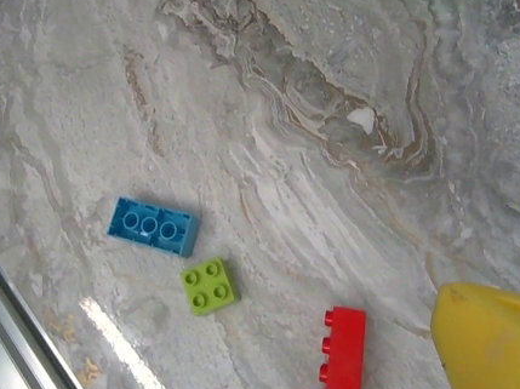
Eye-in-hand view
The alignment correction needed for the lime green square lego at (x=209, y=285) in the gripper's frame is 0.4 inches right and 6.5 inches down.
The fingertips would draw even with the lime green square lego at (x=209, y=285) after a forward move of 7.2 inches.
